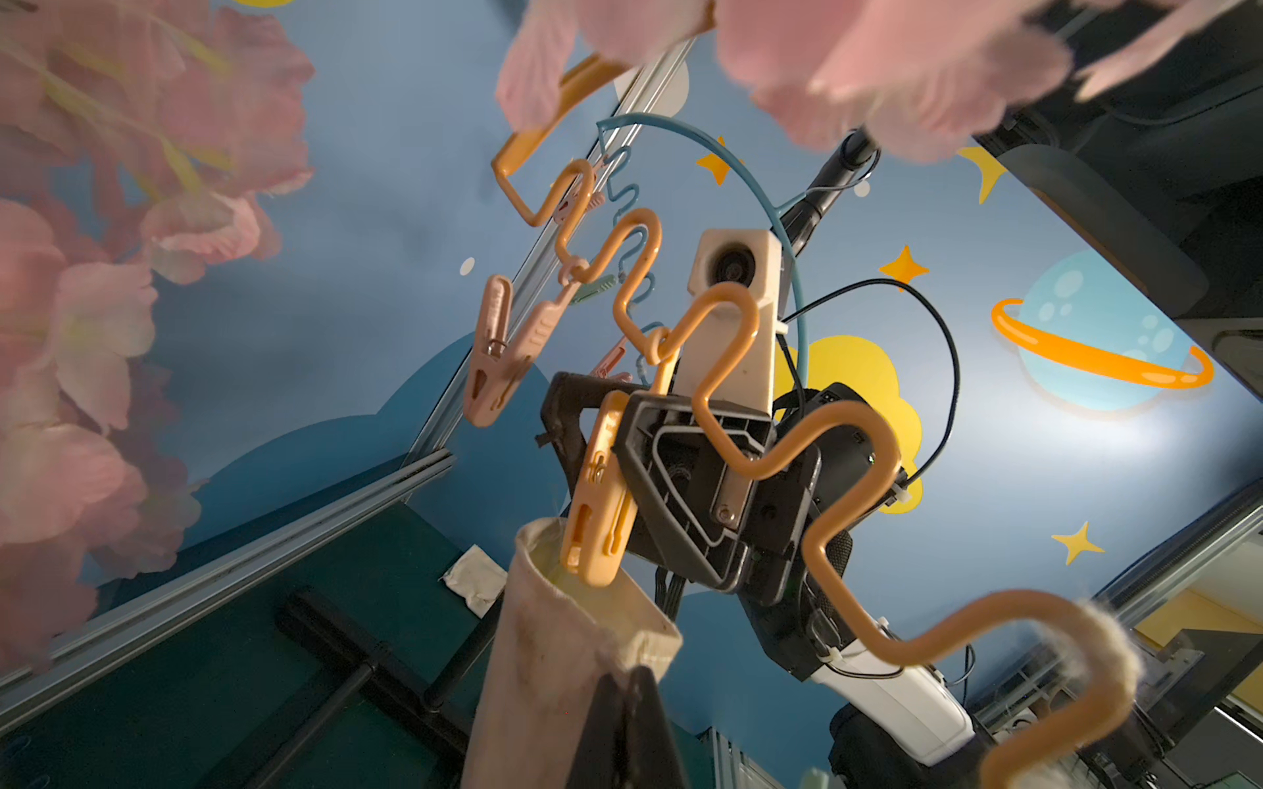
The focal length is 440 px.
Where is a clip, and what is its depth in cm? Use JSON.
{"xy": [602, 507], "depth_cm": 13.2}
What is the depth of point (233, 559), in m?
0.431
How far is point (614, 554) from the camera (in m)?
0.136
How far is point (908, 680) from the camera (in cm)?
29.9
